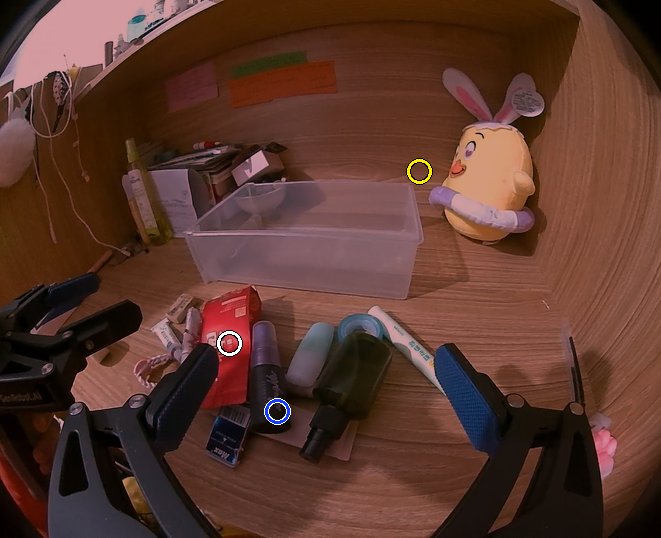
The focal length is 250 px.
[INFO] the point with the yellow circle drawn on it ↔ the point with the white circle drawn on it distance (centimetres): 40.5
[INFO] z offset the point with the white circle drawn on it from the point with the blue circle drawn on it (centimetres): 6.0
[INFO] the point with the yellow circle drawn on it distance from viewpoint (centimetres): 40.8
